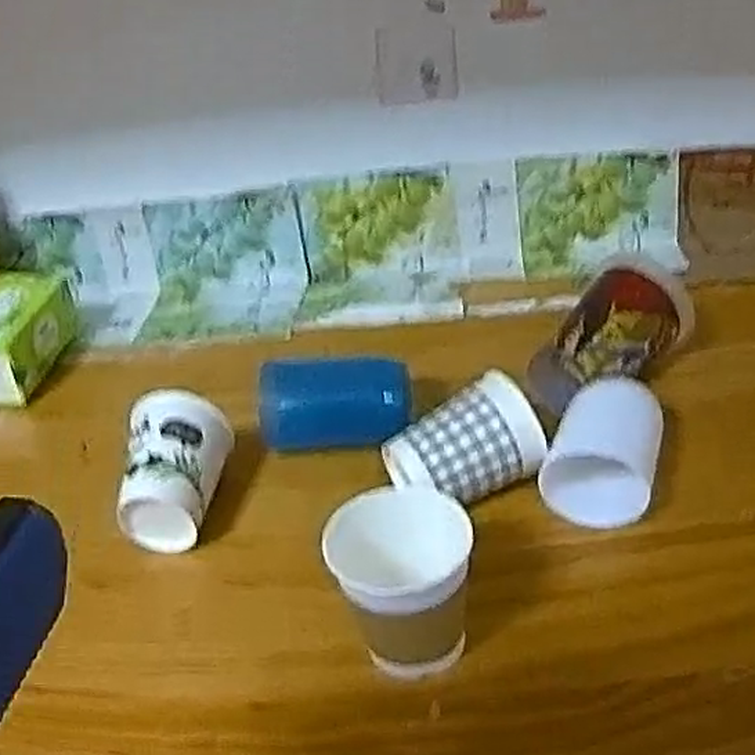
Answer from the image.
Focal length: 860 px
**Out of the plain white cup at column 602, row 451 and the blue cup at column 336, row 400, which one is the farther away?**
That would be the blue cup.

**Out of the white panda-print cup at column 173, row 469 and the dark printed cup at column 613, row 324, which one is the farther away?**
That would be the dark printed cup.

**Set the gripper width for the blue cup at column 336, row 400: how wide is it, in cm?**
Somewhere near 6.4cm.

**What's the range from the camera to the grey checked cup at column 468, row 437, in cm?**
The grey checked cup at column 468, row 437 sits about 49.7cm away.

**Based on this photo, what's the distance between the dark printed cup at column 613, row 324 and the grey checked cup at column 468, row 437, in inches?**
Estimated: 5.8in.

